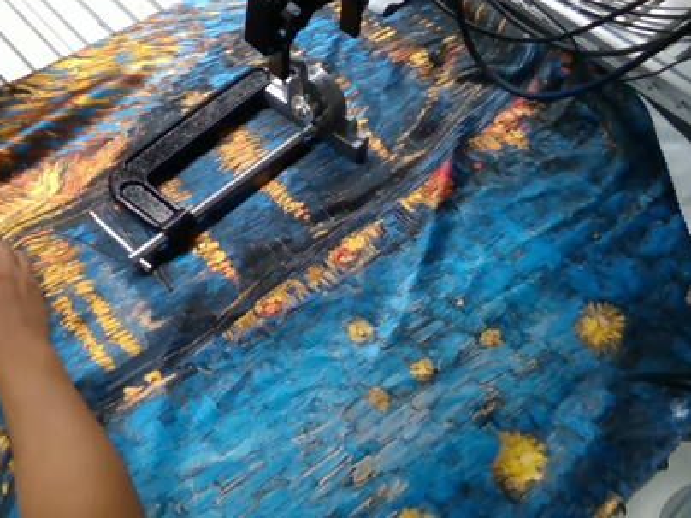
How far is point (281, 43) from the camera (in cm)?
68.7
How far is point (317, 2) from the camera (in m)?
0.677
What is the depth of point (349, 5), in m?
0.745
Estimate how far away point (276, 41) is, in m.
0.688
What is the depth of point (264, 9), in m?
0.650
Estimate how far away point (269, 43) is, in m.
0.675
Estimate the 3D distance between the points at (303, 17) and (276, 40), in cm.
3.0
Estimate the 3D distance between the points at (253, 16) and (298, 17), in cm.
3.9
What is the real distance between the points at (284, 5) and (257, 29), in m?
0.034
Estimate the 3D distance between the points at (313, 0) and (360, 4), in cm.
8.1
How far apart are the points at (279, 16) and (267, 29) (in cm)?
3.8
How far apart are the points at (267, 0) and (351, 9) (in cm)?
13.0
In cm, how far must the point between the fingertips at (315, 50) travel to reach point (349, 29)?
4.3
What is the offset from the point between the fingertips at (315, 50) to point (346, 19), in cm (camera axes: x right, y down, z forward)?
3.0, -3.2, 1.0
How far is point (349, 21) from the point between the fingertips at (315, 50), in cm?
4.5
